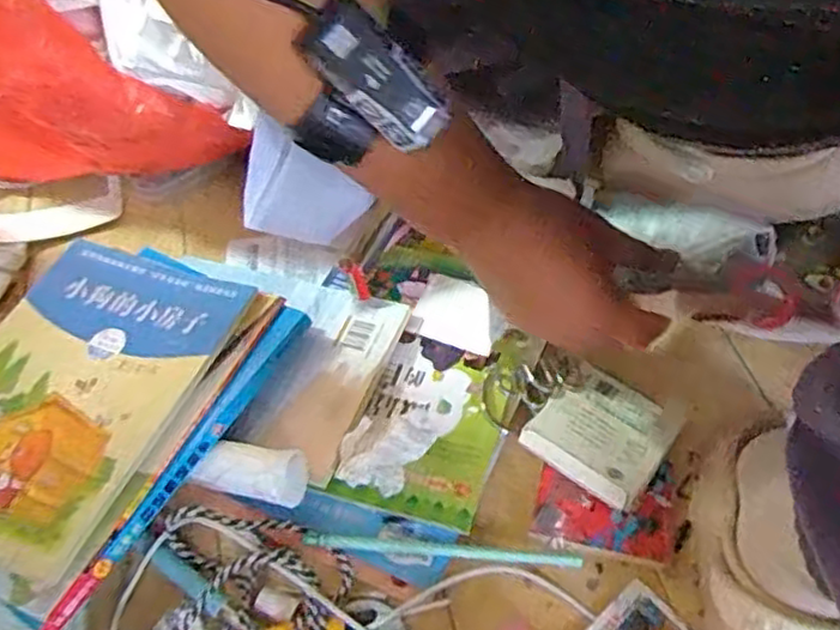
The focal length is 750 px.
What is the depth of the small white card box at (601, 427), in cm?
51.1
